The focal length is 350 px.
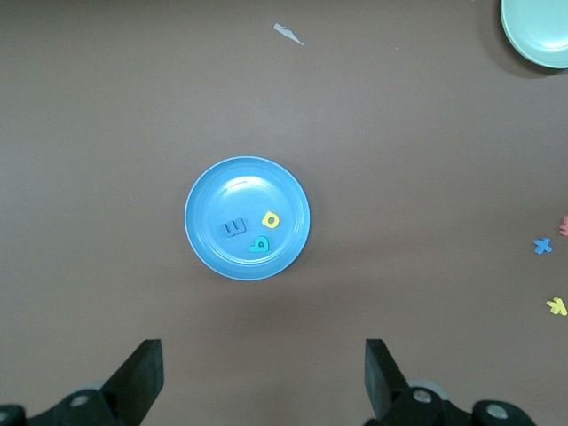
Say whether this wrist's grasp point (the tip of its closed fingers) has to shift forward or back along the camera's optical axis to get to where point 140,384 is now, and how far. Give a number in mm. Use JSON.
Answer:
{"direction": "back", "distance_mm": 36}

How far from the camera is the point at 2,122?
545 mm

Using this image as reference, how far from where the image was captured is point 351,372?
23.49 inches

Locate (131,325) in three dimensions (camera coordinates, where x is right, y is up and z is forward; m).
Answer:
(-0.264, -0.185, 0.583)

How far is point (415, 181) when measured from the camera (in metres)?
0.564

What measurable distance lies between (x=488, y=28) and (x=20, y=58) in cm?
73.8

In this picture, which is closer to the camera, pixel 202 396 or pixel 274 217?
pixel 274 217

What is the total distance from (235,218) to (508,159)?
46.0 centimetres

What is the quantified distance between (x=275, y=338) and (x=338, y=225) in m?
0.221

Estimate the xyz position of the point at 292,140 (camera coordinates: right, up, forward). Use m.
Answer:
(0.009, 0.123, 0.555)

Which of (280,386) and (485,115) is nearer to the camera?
(485,115)

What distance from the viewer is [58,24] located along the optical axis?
53.1cm

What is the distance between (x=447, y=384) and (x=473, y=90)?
0.504m

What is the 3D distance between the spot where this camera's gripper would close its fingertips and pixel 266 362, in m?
0.469

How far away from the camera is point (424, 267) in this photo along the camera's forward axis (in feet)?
1.901

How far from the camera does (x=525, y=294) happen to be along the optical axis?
0.588m

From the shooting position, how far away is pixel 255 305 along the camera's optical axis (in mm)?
582

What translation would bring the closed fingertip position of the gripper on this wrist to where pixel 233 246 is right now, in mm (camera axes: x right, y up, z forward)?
(-76, 14, 399)

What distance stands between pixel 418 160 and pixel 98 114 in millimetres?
521

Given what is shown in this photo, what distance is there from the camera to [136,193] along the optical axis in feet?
1.836

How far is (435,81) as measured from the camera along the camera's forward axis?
548 millimetres

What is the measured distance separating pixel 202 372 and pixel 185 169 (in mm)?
349

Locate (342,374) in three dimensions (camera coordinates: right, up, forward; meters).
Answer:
(0.096, -0.274, 0.597)

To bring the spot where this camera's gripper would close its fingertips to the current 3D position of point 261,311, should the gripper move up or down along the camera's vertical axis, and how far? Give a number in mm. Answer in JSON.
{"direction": "down", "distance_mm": 99}
